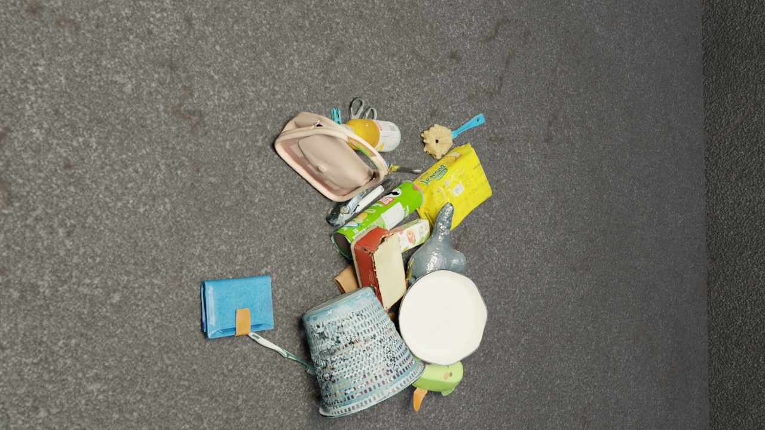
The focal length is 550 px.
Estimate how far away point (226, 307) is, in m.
0.991
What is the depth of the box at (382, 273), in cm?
114.4
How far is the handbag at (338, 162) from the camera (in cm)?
104.7
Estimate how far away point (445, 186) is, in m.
1.334
